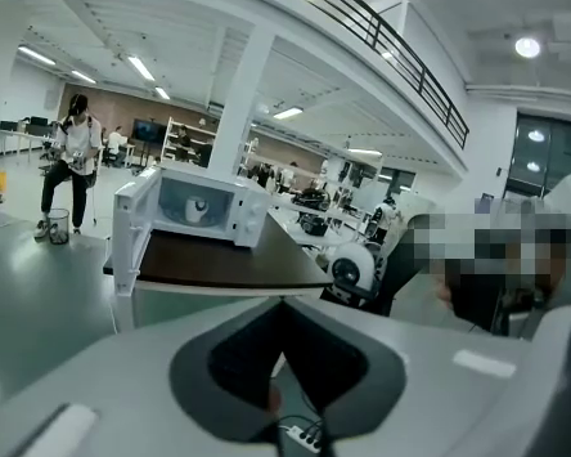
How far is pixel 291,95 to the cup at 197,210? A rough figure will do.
359 cm
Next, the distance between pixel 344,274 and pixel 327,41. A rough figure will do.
214 cm
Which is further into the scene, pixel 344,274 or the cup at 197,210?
pixel 344,274
